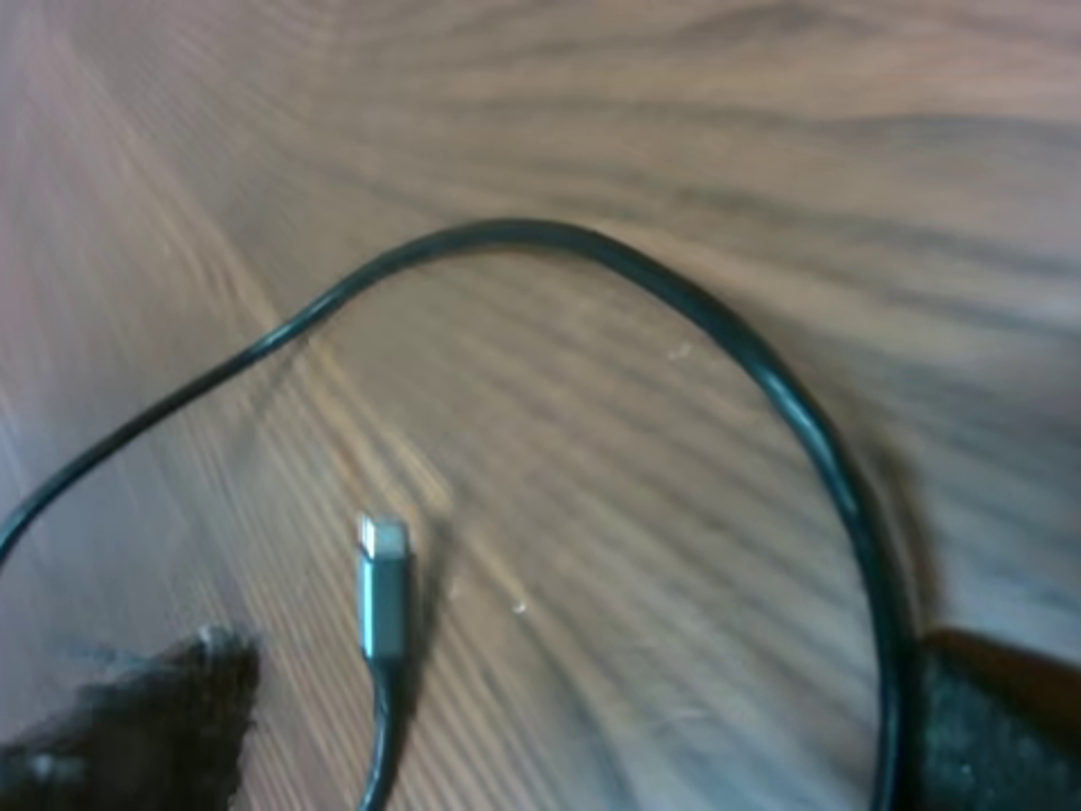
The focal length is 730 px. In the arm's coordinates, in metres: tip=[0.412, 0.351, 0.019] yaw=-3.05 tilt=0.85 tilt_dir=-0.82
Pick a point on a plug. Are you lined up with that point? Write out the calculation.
Plug: at (377, 591)
Spot straight below the gripper: (701, 646)
Error right in the picture: about -0.077 m
Error up in the picture: about 0.006 m
Picture right, in the arm's axes = (cos(yaw), sin(yaw)) = (cos(-3.05), sin(-3.05)) = (-0.996, -0.091)
Picture up, in the arm's axes = (-sin(yaw), cos(yaw)) = (0.091, -0.996)
Move = error right * picture right + error up * picture up = -0.077 * (-0.996, -0.091) + 0.006 * (0.091, -0.996) = (0.077, 0.001) m
New position = tip + move = (0.412, 0.351) + (0.077, 0.001) = (0.489, 0.352) m
Length of the move = sqrt(0.077^2 + 0.001^2) = 0.077 m
Lined up (within 0.02 m)? 0.077 >= 0.02, so no
